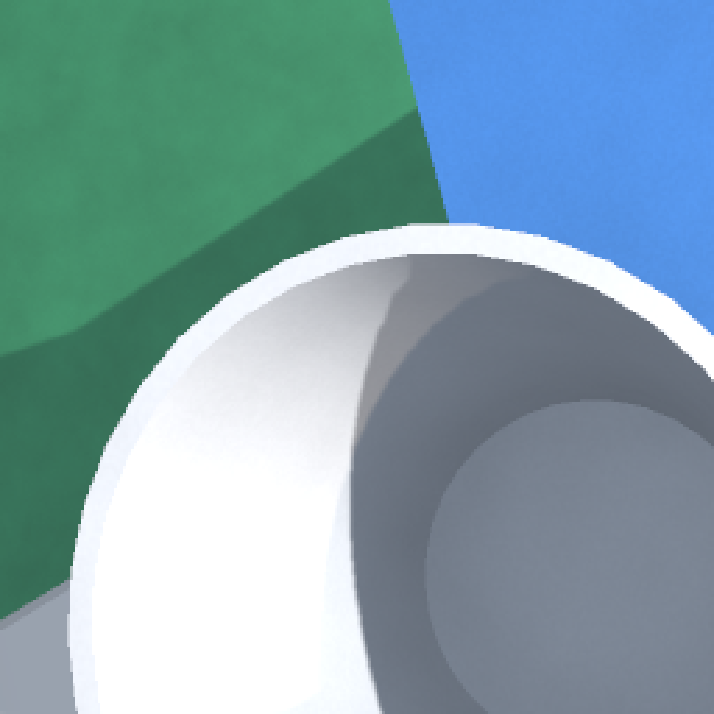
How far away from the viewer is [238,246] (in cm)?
121.8

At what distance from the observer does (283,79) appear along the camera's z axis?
121.3 cm

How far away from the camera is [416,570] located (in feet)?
0.775

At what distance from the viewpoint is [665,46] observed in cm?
23.4

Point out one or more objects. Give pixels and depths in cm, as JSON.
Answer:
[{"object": "cup", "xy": [456, 634], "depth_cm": 23.6}]

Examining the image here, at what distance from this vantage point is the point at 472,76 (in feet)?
0.803

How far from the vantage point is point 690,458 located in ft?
0.736

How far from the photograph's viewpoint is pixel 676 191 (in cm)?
23.2
